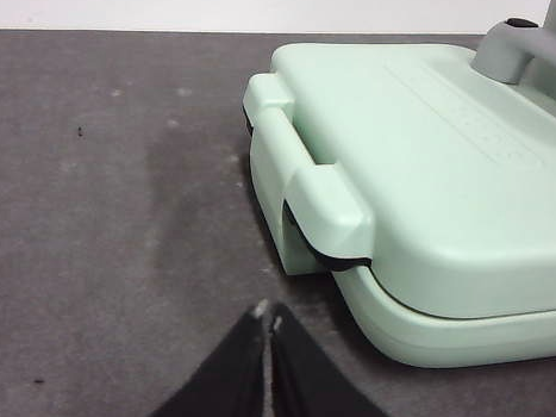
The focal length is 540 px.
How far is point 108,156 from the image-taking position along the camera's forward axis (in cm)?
41.1

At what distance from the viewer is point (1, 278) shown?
29.6cm

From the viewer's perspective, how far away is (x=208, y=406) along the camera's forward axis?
8.1 cm

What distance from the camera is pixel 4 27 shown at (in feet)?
2.09

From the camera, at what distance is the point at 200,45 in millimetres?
642

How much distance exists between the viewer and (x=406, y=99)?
1.054 feet

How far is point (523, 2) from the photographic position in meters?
0.79

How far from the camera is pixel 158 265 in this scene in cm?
31.6

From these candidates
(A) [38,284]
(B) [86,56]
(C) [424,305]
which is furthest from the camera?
(B) [86,56]

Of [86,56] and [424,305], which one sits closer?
[424,305]

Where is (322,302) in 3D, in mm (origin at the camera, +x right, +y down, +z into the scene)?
(24, 52, 302)

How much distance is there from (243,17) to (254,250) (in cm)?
46.0

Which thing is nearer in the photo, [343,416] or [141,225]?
[343,416]

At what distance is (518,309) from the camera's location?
0.23m

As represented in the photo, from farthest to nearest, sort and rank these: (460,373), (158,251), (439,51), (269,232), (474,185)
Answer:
(439,51)
(269,232)
(158,251)
(460,373)
(474,185)

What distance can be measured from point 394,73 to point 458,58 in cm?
6.8

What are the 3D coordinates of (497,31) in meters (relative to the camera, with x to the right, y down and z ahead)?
(0.140, -0.113, 0.347)

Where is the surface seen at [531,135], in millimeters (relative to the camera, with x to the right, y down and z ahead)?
(134, -39, 290)

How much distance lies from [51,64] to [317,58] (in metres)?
0.32

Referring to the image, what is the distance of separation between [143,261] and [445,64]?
243mm

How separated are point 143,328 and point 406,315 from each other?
13.3 centimetres

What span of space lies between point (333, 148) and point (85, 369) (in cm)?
16.0

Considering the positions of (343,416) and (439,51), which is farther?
(439,51)
